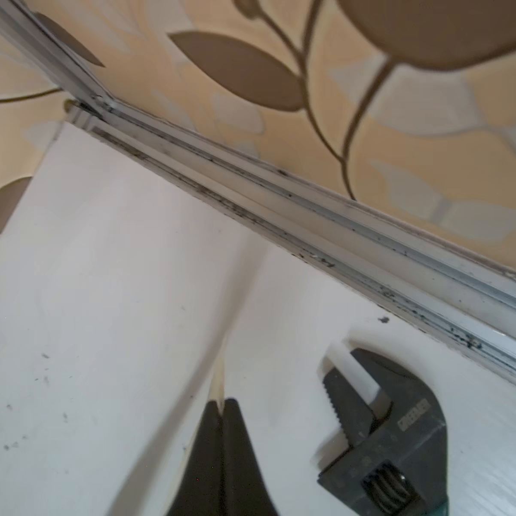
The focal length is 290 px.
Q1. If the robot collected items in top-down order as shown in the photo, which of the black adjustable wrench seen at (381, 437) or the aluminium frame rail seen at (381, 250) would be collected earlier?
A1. the aluminium frame rail

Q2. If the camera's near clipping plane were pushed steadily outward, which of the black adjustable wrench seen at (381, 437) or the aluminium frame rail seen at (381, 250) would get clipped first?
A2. the black adjustable wrench

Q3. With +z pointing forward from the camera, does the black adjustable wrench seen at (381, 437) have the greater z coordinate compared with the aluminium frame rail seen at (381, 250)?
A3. no

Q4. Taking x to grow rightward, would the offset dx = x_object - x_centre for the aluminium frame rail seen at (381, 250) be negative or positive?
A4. positive

